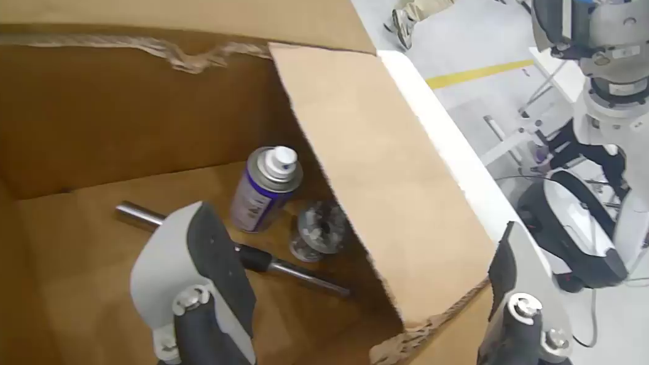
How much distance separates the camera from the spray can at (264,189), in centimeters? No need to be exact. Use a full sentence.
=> Seen from the camera, the spray can at (264,189) lies at a depth of 23 cm.
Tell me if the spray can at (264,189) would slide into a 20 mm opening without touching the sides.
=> No
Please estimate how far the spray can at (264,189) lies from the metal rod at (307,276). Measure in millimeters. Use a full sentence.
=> Measured in 3D, the distance from the spray can at (264,189) to the metal rod at (307,276) is 111 mm.
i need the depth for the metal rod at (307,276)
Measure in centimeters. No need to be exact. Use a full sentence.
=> The metal rod at (307,276) lies at roughly 30 cm from the camera.
